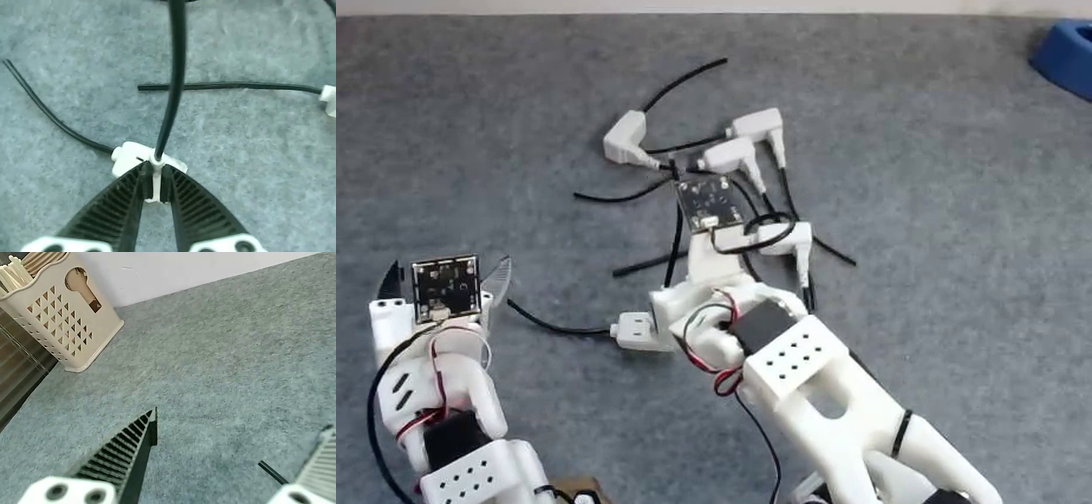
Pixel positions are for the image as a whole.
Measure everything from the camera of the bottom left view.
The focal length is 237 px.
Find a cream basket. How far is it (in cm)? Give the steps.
Position in the image: (63, 315)
Endpoints: (35, 339), (100, 292)
Size in the image = sqrt((100 - 35)**2 + (339 - 292)**2) = 80 px
Physical size ~ 13.6 cm
Distance = focal length * physical size / size in the image = 237 * 13.6 / 80 = 40.3 cm
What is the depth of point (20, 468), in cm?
30.6
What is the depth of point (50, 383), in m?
0.435
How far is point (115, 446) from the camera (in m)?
0.097
